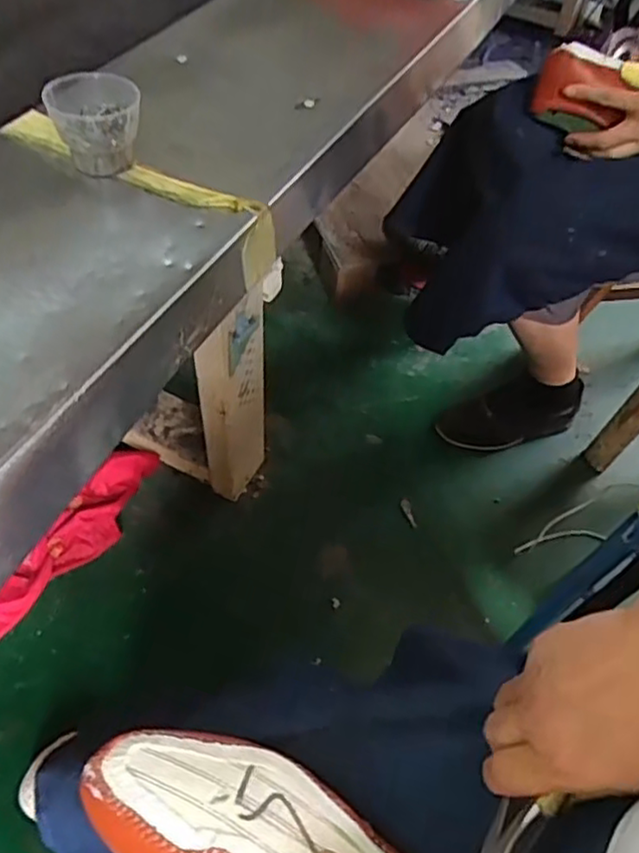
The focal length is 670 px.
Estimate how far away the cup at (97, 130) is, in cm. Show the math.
Edges: (91, 71), (91, 176)
Real span ≈ 7.6 cm
Apparent span = 176 − 71 = 105 px
Distance = focal length × real span / apparent span = 670 × 7.6 / 105 = 48.5 cm
